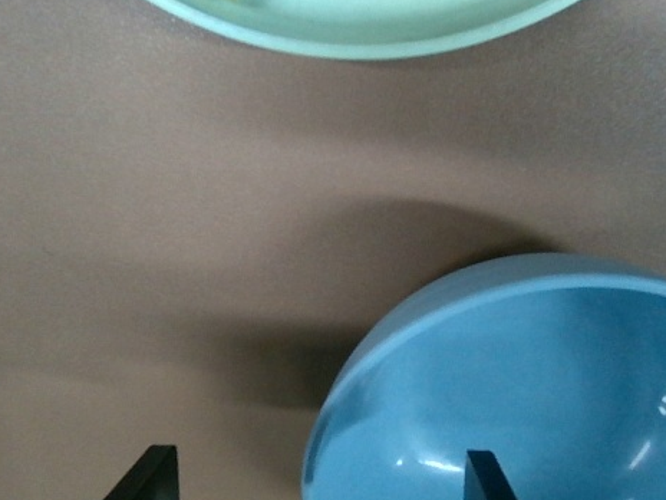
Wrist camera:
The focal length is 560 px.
Prompt: I need to know which is nearer the camera, pixel (656,6) or pixel (20,252).
a: pixel (20,252)
b: pixel (656,6)
Response: b

Prompt: In this image, which is closer: pixel (556,76) or pixel (94,378)?
a: pixel (94,378)
b: pixel (556,76)
Response: b

Prompt: What distance is pixel (49,61) from the camera at?
a: 0.166 m
b: 0.584 m
c: 0.088 m
d: 0.311 m
Response: a

Prompt: Along the viewing direction, how far away is pixel (429,209)?
a: 0.175 m
b: 0.105 m
Response: a

Prompt: Quick one: depth of pixel (294,102)?
a: 0.256 m
b: 0.165 m
c: 0.107 m
d: 0.395 m
Response: b

Prompt: Tell me the distance between pixel (49,61) and pixel (94,378).
a: 0.111 m
b: 0.059 m
Response: a

Prompt: how far apart pixel (656,6) and pixel (429,209)
a: 0.021 m
b: 0.082 m
c: 0.163 m
d: 0.041 m
Response: b

